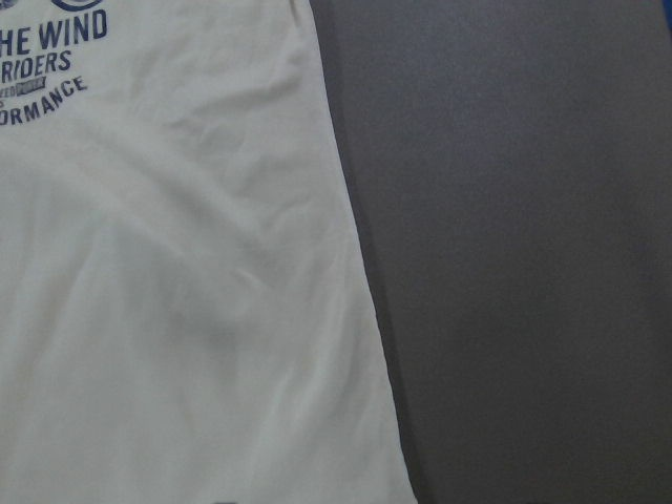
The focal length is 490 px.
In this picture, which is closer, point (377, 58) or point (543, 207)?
point (543, 207)

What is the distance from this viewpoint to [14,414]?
221mm

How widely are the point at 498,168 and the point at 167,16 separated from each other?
0.619 ft

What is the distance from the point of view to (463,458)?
196 millimetres

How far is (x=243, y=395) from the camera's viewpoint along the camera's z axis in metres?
0.211

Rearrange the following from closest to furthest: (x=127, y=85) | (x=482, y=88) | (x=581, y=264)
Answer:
(x=581, y=264), (x=482, y=88), (x=127, y=85)

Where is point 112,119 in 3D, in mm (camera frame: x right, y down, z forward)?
(-115, -67, 248)

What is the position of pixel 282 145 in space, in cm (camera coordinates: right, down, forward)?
(-2.6, -5.0, 23.3)

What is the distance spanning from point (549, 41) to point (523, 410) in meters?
0.166

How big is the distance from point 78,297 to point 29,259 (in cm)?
3.3

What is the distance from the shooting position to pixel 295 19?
24.4cm

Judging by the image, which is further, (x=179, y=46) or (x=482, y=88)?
(x=179, y=46)

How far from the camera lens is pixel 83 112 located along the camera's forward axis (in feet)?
0.825

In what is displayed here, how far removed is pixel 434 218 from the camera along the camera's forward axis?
0.712 feet

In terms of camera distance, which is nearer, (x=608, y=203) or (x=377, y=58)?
(x=608, y=203)

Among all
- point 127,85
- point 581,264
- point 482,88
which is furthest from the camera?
point 127,85

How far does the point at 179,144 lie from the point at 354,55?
3.81 inches

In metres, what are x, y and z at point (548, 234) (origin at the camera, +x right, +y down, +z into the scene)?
(0.091, -0.007, 0.209)

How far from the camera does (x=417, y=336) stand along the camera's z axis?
20.8cm

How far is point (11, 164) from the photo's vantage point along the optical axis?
0.248 metres

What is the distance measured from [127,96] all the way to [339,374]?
177 millimetres

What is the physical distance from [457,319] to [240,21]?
0.184 m

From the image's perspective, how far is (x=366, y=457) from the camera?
0.198 meters
